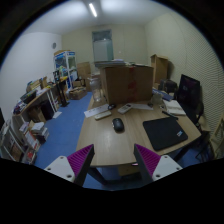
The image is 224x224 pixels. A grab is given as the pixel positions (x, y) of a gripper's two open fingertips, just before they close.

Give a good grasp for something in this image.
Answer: [[111, 126], [124, 124]]

